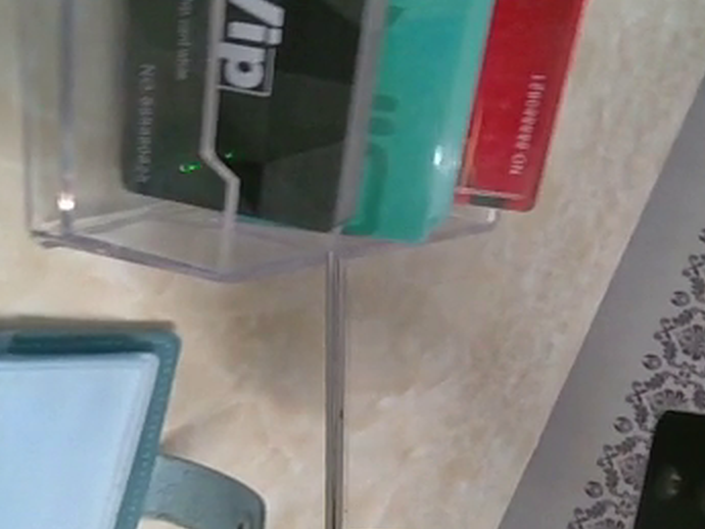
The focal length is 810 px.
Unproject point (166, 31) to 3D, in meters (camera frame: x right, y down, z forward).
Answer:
(-0.041, -0.050, 0.179)

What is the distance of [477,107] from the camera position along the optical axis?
21.8cm

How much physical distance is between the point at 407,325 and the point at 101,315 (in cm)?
18.3

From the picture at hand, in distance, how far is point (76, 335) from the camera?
0.205 m

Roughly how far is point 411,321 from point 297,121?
0.675ft

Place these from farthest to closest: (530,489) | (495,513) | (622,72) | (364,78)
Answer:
(530,489), (495,513), (622,72), (364,78)

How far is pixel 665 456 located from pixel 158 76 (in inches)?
6.51

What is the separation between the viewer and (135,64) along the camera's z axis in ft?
0.607

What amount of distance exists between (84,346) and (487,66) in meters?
0.127

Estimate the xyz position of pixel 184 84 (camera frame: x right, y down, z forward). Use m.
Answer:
(-0.037, -0.039, 0.181)

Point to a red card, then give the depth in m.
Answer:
[534, 27], 0.213 m

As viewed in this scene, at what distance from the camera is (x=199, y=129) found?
0.183 metres

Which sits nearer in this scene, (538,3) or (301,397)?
(538,3)

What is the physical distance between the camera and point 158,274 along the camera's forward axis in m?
0.225

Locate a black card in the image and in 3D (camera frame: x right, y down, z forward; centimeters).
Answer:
(238,27), at (-2.4, -5.0, 17.4)

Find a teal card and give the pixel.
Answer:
(432,68)

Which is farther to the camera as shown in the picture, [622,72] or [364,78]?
[622,72]

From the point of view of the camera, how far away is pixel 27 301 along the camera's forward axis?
0.190 meters

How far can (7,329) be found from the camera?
0.615ft

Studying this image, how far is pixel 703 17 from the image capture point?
0.613 metres
